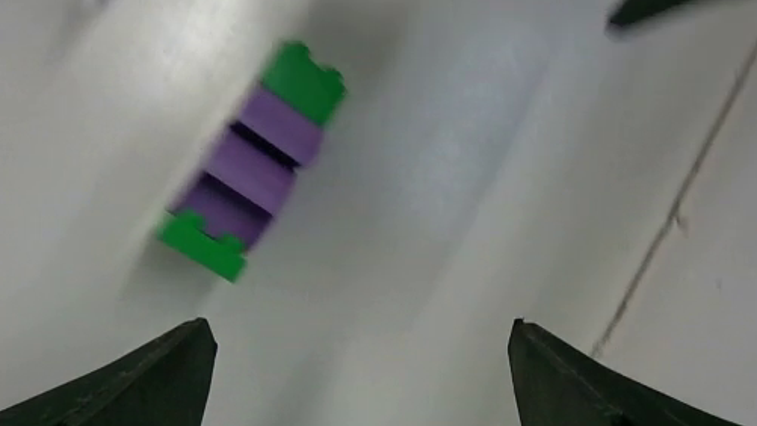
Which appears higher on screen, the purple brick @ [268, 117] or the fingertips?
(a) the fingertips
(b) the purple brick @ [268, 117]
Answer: b
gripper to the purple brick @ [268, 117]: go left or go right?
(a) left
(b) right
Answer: a
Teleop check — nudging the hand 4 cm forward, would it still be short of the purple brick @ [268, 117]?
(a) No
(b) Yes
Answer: b
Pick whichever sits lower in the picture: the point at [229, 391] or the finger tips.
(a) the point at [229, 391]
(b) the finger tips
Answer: a
